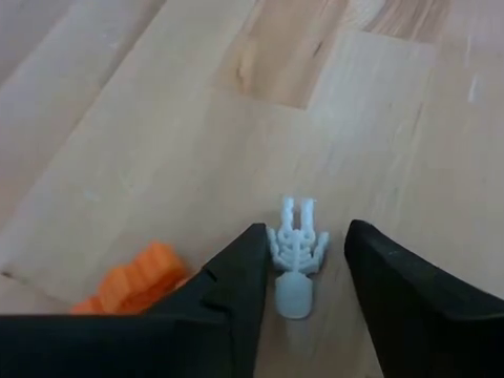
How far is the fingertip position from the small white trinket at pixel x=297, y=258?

0.8 centimetres

